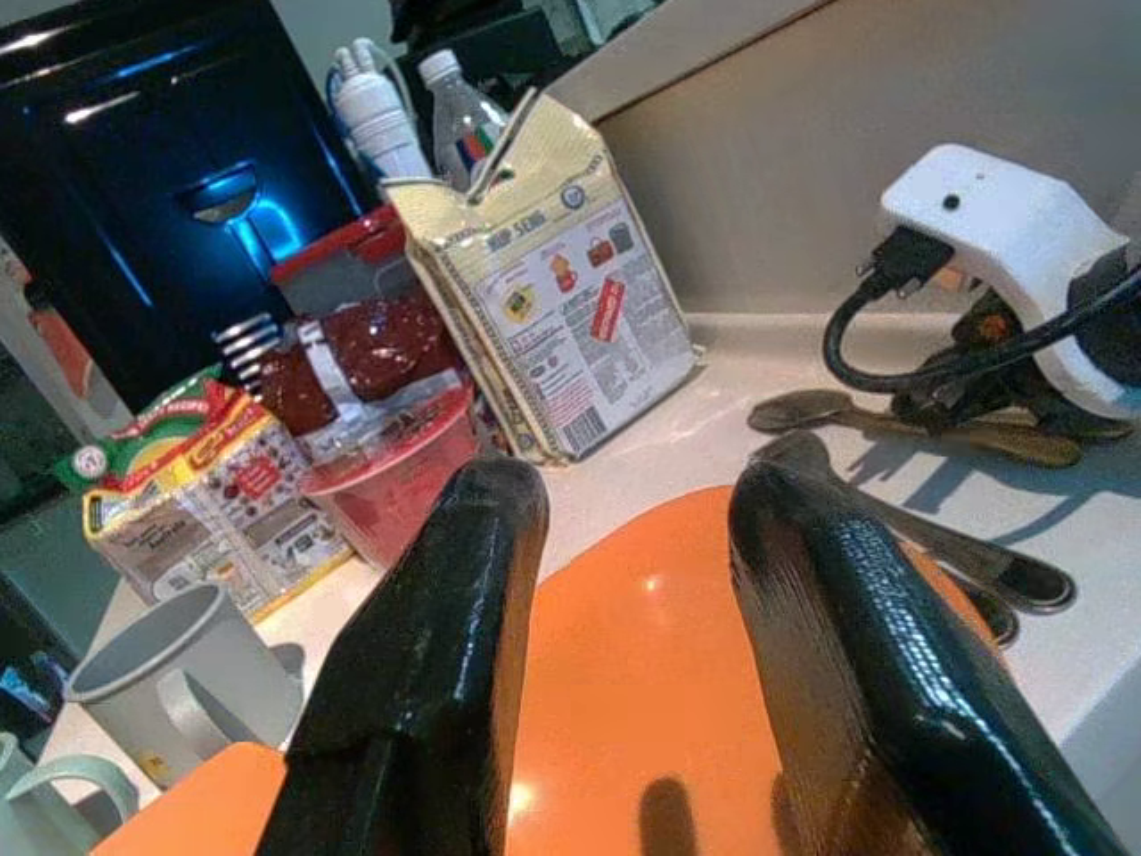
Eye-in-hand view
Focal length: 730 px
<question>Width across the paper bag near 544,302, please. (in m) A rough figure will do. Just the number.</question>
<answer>0.15</answer>
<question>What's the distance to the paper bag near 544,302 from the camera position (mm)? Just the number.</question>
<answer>480</answer>
